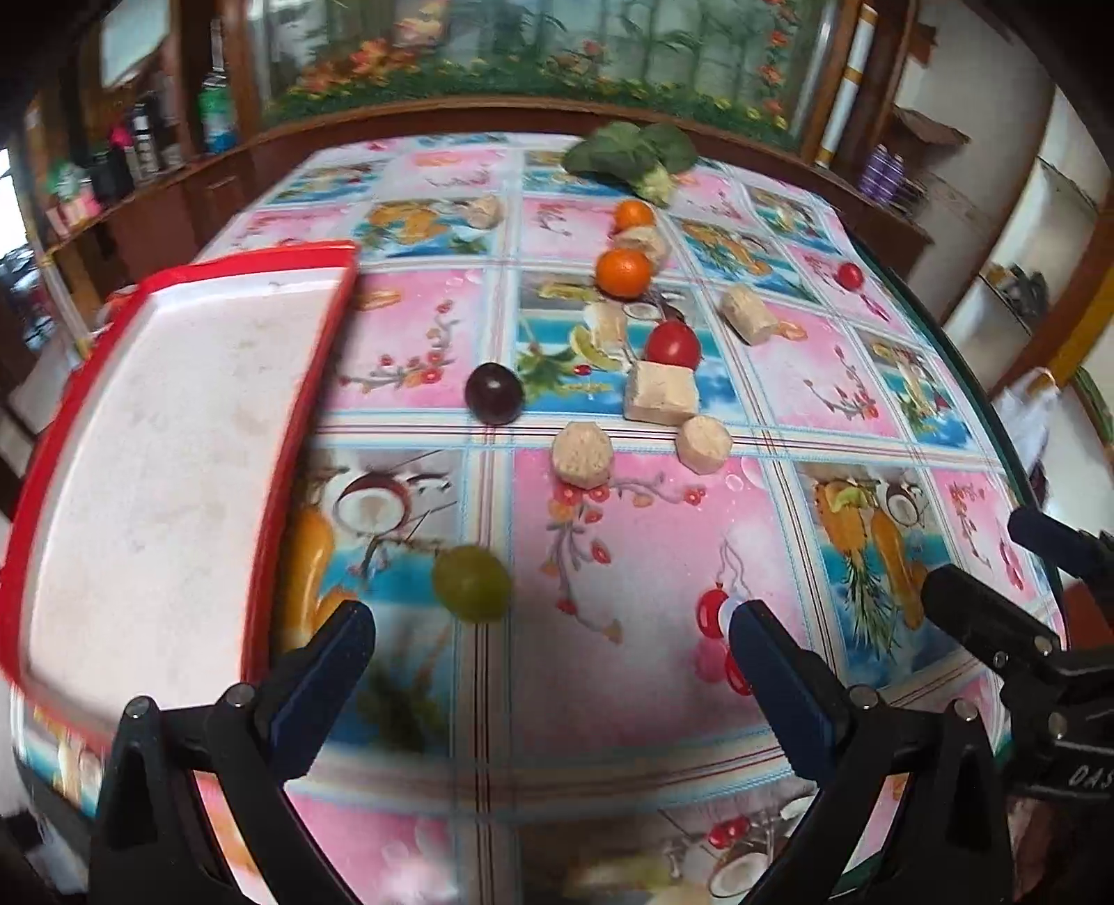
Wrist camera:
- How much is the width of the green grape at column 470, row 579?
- 0.026 m
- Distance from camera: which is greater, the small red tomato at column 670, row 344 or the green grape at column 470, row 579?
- The small red tomato
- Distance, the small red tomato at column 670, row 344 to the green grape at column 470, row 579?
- 0.145 m
